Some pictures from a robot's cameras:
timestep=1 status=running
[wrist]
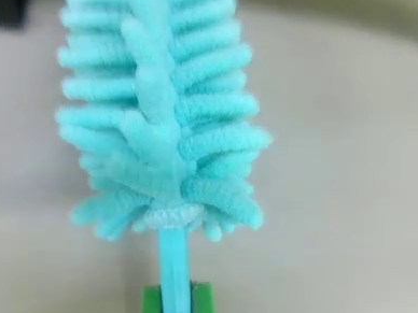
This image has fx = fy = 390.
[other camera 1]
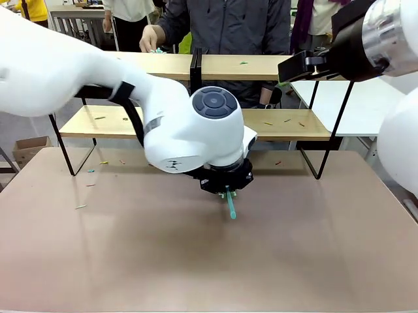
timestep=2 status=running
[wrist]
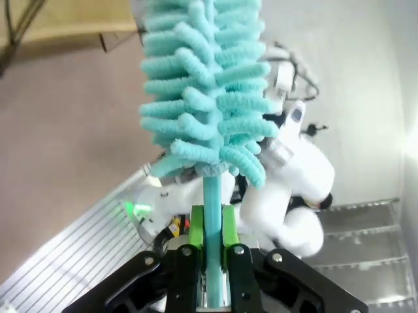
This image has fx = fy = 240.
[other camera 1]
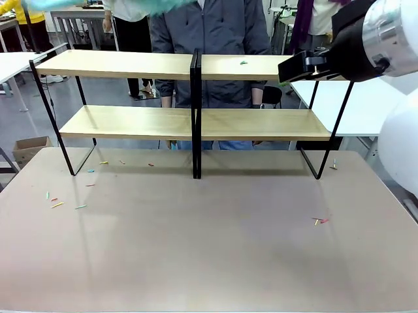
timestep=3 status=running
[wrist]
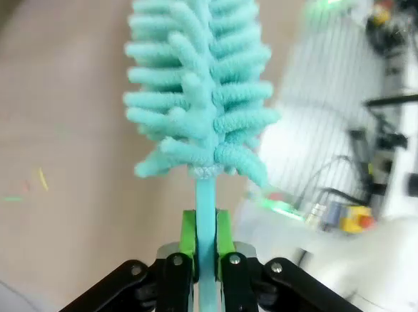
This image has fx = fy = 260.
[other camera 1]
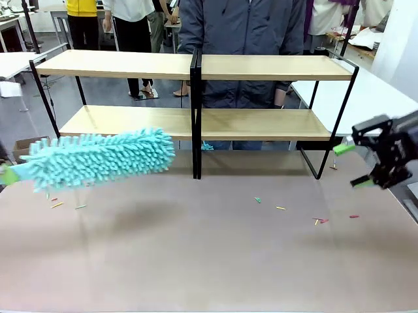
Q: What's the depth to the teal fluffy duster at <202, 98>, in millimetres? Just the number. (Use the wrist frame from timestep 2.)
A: 101
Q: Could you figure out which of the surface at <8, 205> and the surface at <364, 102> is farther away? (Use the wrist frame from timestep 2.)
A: surface at <364, 102>
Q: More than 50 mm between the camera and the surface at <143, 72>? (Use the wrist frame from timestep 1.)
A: yes
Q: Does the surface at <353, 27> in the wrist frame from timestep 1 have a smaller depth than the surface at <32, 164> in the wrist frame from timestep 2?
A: yes
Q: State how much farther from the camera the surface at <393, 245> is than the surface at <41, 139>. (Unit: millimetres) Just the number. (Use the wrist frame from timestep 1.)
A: 57
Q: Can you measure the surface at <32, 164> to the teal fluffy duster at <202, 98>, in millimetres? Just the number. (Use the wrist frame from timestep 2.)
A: 579
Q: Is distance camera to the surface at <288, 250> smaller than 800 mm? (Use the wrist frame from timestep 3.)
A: yes
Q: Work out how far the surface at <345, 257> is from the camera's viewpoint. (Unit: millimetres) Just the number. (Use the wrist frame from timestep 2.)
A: 2542
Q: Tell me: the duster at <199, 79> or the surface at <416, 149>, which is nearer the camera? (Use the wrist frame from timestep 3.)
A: duster at <199, 79>
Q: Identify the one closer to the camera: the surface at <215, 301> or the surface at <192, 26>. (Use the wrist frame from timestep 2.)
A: surface at <192, 26>
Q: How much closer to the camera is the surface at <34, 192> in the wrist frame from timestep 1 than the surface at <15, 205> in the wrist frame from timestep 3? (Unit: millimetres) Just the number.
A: 95
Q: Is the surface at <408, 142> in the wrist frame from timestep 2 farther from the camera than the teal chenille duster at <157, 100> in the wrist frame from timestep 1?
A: yes
